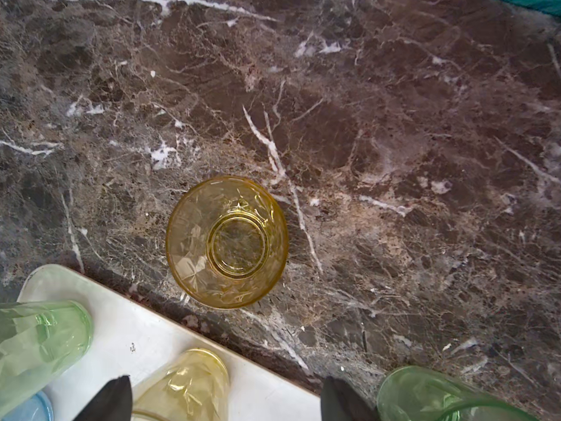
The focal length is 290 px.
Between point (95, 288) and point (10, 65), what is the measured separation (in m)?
0.267

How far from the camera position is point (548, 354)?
282 millimetres

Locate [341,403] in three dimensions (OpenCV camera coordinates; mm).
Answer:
(15, 47, 78)

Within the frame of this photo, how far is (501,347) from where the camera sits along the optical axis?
0.280m

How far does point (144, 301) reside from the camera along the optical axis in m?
0.267

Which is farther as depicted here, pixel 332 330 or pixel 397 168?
pixel 397 168

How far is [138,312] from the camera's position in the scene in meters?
0.261

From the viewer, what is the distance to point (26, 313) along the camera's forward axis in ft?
0.607

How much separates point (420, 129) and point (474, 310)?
15.6cm

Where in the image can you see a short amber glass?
(226, 241)

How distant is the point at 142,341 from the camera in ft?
0.845

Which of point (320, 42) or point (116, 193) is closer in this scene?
point (116, 193)

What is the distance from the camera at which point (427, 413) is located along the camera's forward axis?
19.2cm

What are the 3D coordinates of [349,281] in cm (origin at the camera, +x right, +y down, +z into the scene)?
(6.0, 6.2, 28.1)

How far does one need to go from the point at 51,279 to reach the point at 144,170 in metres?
0.145

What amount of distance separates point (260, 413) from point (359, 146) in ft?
0.818

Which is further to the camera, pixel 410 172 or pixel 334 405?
pixel 410 172

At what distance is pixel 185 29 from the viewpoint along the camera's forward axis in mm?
307
